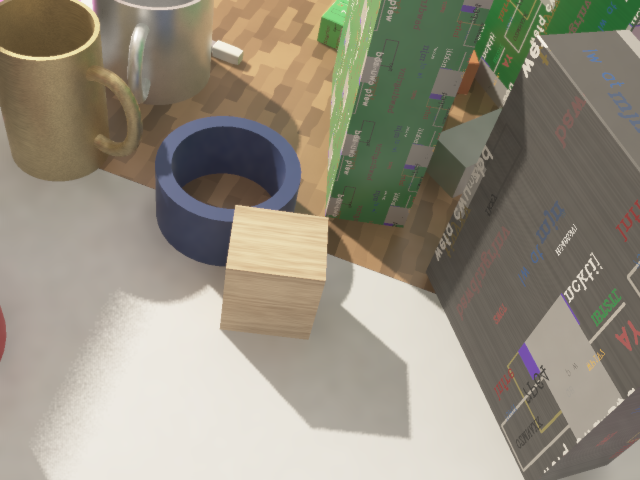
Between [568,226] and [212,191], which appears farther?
[212,191]

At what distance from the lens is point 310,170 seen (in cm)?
55.8

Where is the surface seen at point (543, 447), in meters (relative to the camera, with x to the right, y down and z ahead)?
(0.125, 0.116, 0.404)

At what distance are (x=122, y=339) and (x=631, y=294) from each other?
0.289 meters

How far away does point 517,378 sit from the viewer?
16.49 inches

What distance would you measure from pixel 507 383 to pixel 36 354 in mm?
280

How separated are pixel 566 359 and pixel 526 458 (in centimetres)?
8.3

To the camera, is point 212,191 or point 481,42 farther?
point 481,42

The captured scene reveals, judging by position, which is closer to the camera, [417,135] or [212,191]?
[417,135]

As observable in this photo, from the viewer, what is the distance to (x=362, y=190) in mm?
506

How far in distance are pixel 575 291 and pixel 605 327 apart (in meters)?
0.025

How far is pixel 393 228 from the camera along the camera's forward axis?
0.535 metres

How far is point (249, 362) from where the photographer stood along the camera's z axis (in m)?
0.447

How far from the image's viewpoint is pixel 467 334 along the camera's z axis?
1.535 feet

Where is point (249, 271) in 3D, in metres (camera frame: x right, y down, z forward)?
(-0.040, 0.018, 0.409)

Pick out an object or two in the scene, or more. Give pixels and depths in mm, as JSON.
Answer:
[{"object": "mug", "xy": [59, 90], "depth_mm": 451}]

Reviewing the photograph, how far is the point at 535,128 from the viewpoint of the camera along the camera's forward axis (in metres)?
0.370

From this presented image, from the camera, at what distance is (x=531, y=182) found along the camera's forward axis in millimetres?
379
